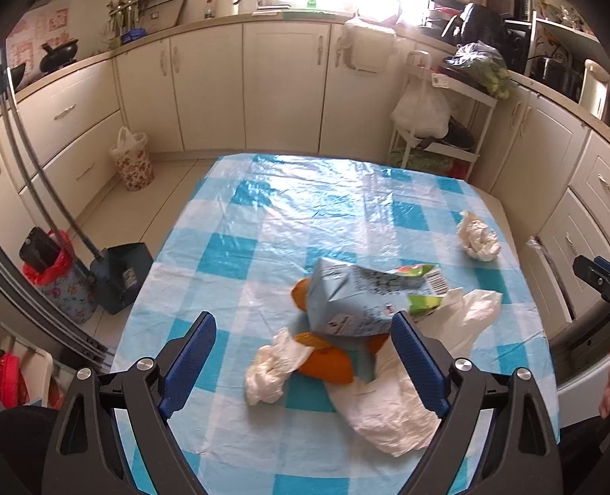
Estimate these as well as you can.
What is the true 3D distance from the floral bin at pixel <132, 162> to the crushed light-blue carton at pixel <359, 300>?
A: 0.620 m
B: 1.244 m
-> B
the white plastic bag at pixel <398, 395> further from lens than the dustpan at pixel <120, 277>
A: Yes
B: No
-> B
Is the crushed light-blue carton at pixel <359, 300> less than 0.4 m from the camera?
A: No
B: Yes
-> B
